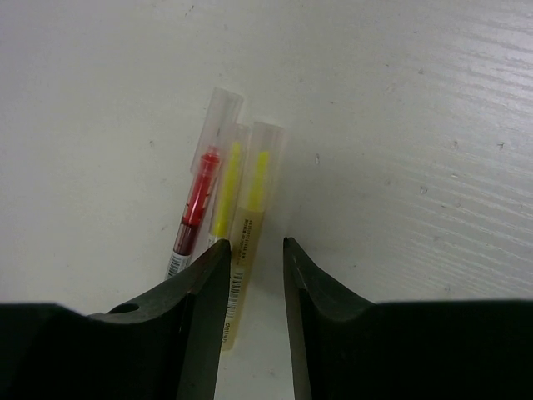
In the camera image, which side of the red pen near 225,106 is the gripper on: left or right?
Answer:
Right
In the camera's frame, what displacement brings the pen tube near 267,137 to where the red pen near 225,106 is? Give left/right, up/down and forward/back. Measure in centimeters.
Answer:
Left by 1.9 cm, then up by 1.5 cm, then forward by 0.3 cm
